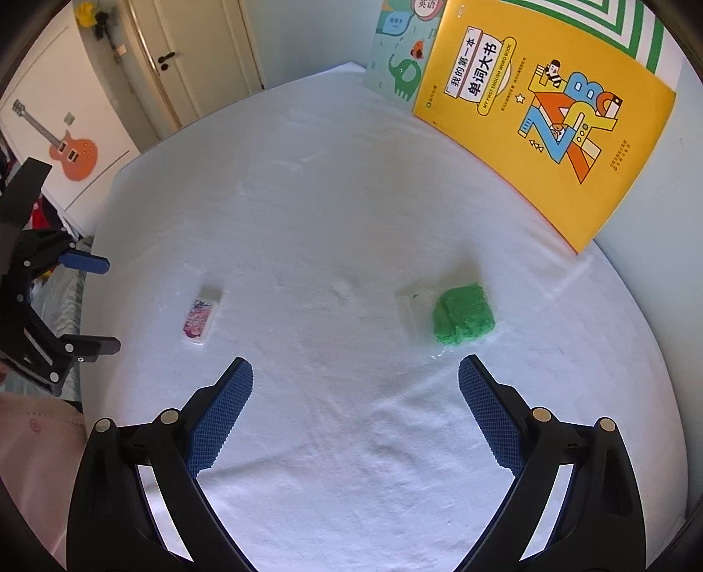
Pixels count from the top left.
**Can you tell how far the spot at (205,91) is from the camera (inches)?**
About 51.4 inches from the camera.

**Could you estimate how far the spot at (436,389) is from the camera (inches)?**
The camera is 7.3 inches from the spot at (436,389).

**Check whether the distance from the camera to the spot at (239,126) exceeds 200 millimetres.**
yep

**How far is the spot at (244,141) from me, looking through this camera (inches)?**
It's 14.6 inches away.

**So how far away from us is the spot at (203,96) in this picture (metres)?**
That's 1.315 metres.

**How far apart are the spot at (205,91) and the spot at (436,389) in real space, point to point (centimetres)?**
215.3 centimetres or so.

